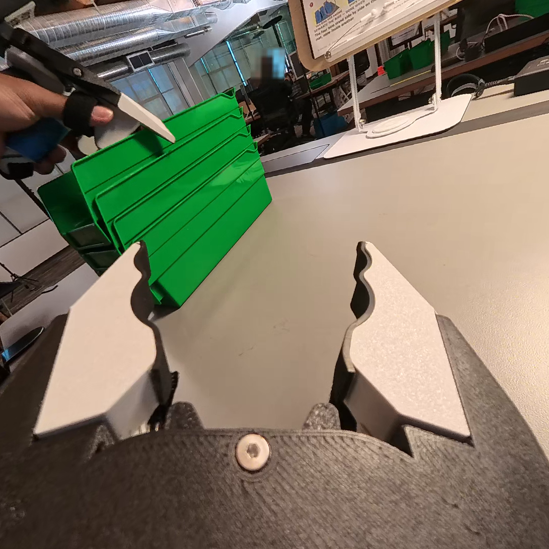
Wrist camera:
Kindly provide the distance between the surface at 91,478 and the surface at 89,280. about 64.9 centimetres
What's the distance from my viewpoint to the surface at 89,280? about 57.7 centimetres
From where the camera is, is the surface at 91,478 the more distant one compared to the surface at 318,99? no
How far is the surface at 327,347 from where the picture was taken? about 21.0 centimetres
